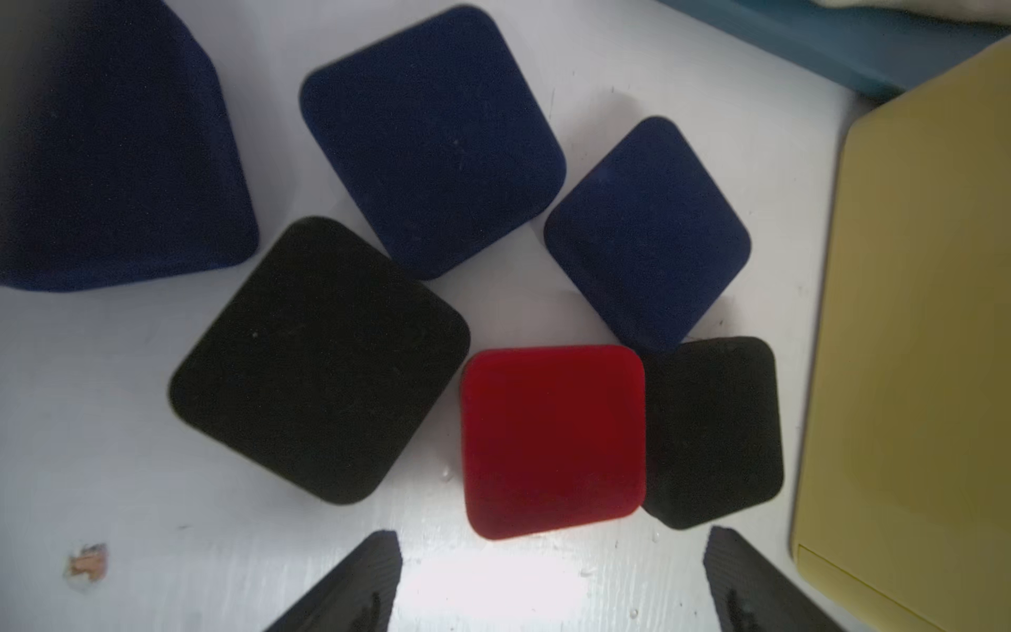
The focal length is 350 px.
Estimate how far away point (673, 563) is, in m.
0.152
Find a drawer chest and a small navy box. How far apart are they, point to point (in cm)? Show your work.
Drawer chest: at (919, 355), depth ~ 12.7 cm
Small navy box: at (649, 234), depth ~ 12.9 cm
Difference in the image plane ~ 10.5 cm
Depth difference = 12.9 - 12.7 = 0.2 cm
Total distance = sqrt(difference in the image plane**2 + depth difference**2) = sqrt(10.5**2 + 0.2**2) = 10.5 cm
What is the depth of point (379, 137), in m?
0.103
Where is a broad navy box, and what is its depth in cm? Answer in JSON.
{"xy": [432, 138], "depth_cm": 10.8}
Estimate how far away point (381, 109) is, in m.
0.102
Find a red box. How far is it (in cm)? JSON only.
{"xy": [551, 440], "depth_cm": 11.5}
